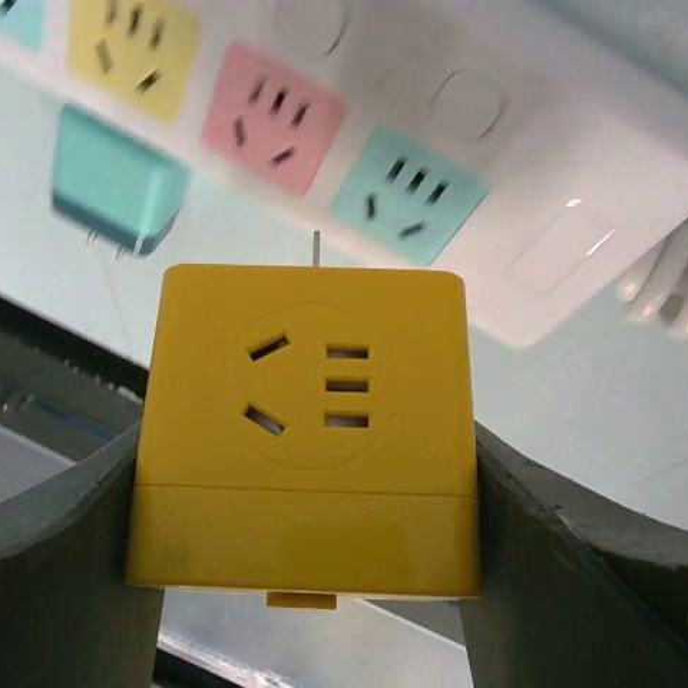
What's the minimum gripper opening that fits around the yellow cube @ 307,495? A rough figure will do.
6 cm
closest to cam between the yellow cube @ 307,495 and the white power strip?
the yellow cube
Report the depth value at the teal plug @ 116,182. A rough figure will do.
20 cm
